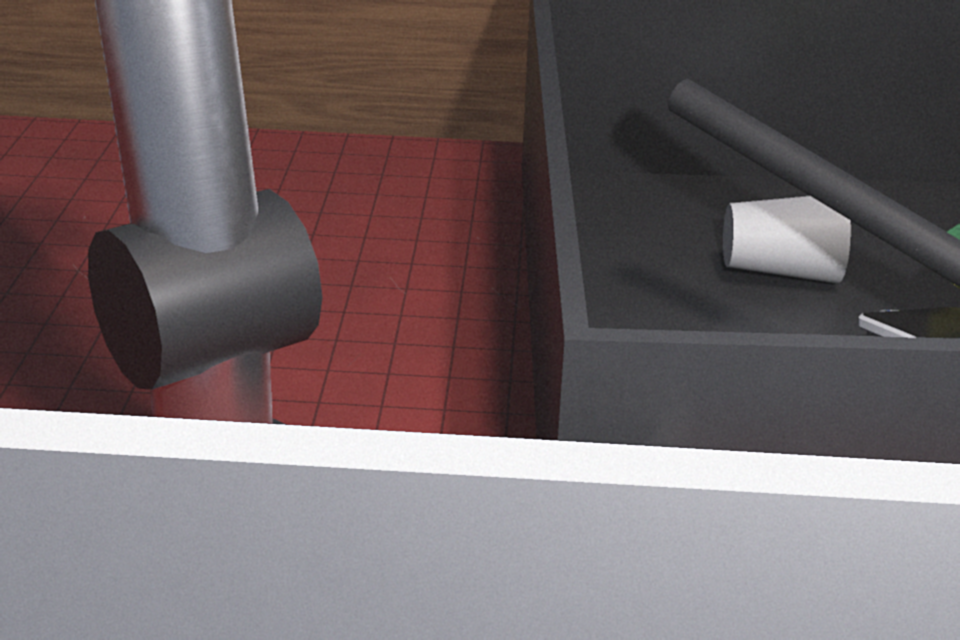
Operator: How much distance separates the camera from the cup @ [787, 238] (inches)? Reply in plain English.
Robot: The cup @ [787, 238] is at a depth of 44.9 inches.
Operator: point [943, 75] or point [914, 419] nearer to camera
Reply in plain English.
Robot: In the comparison between point [943, 75] and point [914, 419], the closer to the camera is point [914, 419].
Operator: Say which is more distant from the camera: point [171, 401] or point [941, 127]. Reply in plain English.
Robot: Comparing point [941, 127] and point [171, 401], the more distant object is point [941, 127].
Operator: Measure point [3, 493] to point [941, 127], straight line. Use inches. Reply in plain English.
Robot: The vector from point [3, 493] to point [941, 127] has a length of 40.8 inches.
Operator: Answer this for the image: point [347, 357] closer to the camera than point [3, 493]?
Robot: nope
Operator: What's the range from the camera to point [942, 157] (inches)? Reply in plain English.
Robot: Seen from the camera, point [942, 157] lies at a depth of 52.7 inches.
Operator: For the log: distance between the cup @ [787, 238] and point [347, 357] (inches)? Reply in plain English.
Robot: Measured point to point, the cup @ [787, 238] and point [347, 357] are 13.2 inches apart.
